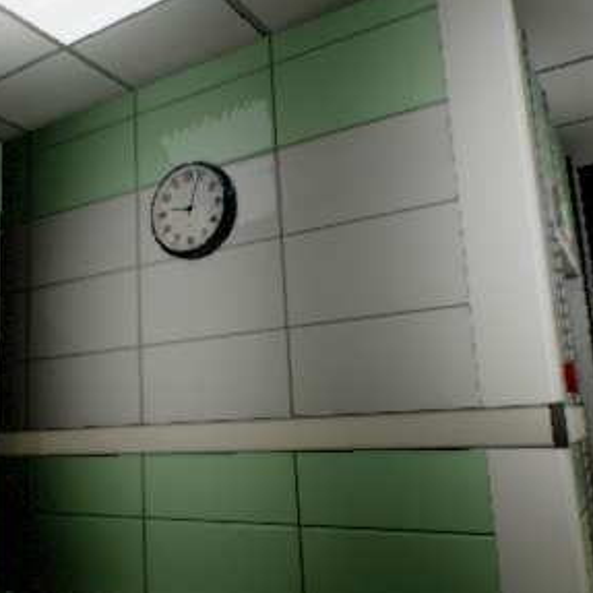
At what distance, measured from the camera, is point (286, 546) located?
3328 mm

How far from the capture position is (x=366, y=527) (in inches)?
125

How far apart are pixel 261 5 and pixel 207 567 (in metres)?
3.01

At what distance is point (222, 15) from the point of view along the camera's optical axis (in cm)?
357

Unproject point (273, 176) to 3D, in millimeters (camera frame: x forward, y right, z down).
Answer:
(3674, -141, -659)

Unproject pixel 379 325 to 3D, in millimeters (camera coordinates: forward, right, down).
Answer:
(3283, 385, 143)

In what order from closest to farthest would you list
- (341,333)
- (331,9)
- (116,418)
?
1. (341,333)
2. (331,9)
3. (116,418)

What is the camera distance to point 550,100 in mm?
4960

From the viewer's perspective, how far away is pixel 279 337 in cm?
351

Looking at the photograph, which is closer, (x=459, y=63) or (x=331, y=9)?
(x=459, y=63)

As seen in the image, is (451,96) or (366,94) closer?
(451,96)

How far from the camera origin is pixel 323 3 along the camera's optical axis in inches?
140

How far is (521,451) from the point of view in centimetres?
290

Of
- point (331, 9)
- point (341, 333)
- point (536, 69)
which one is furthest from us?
point (536, 69)

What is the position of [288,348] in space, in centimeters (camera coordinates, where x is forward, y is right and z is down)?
(348, -6, 27)

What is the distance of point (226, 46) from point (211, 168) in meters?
0.74

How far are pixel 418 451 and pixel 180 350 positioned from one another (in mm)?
1459

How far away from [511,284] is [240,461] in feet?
5.33

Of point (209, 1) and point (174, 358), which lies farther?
point (174, 358)

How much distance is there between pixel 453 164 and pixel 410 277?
1.87 feet

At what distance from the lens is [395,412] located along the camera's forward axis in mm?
3132

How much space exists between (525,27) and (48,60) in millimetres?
2781

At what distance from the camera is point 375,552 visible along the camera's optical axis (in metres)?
3.13
